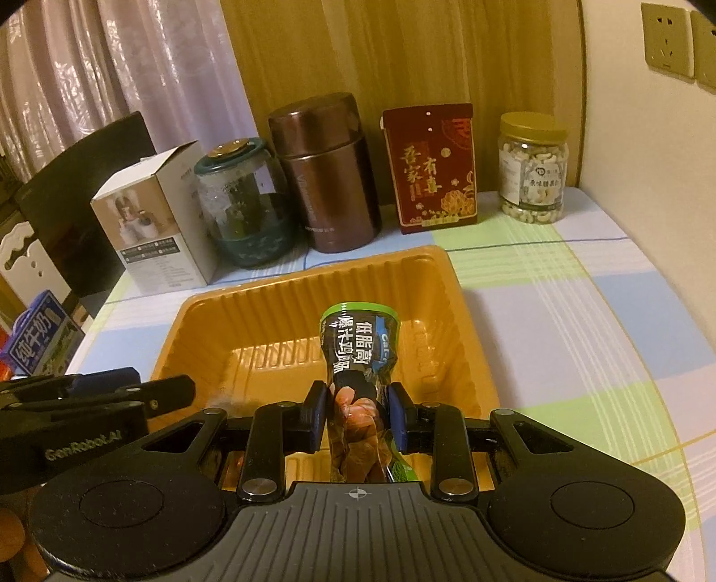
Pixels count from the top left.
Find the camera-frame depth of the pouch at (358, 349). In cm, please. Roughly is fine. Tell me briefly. Somewhere near 15 cm.
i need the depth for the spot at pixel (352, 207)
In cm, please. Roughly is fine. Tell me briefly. I'd say 40 cm.
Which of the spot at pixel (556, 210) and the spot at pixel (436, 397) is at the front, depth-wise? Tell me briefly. The spot at pixel (436, 397) is nearer.
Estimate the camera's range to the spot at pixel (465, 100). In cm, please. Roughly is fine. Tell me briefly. That's 38 cm.
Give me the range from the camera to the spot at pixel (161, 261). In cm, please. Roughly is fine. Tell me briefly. 41 cm or so.
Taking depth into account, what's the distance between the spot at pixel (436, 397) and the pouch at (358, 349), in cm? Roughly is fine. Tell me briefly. Roughly 14 cm in a straight line.
